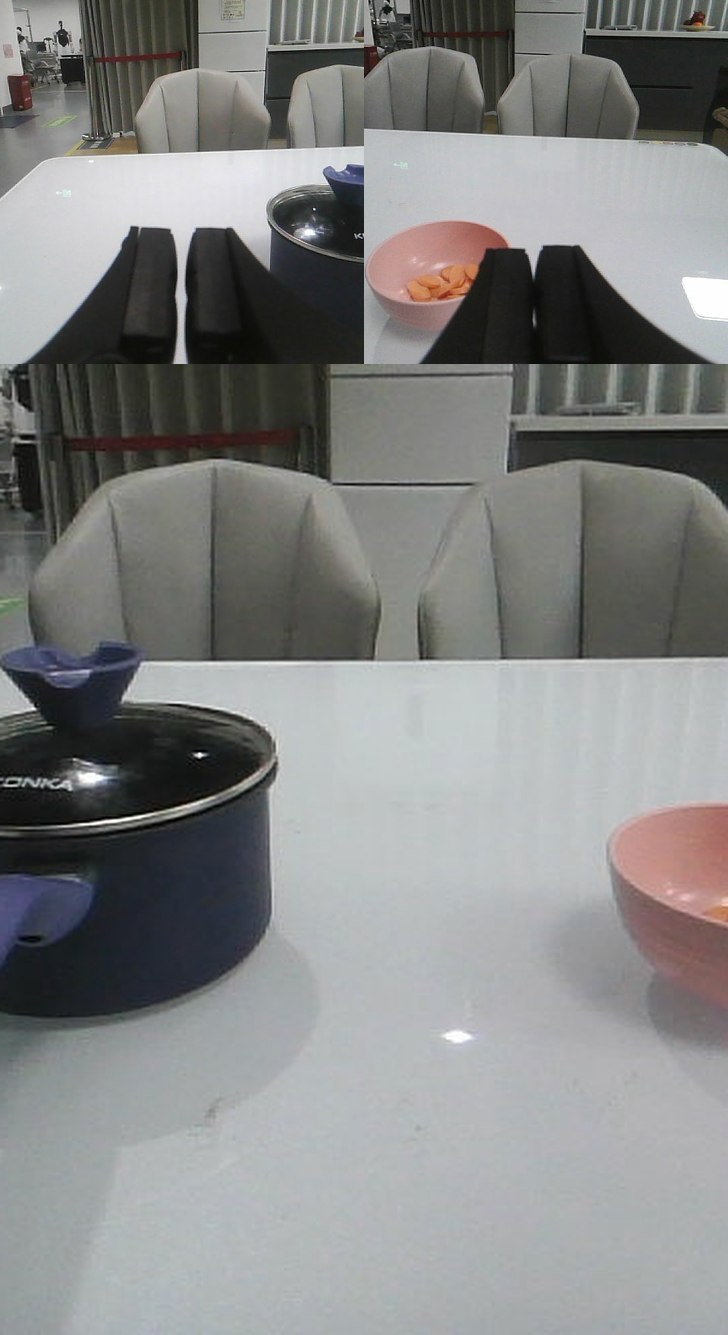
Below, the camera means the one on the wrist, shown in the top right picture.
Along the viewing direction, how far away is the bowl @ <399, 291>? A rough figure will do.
Around 37cm.

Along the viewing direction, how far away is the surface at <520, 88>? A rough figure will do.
Around 129cm.

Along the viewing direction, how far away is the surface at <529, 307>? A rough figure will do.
Around 9cm.

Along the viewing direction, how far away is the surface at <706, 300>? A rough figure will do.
Around 41cm.

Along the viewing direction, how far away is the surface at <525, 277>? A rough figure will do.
Around 10cm.

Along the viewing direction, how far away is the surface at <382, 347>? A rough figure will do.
Around 33cm.

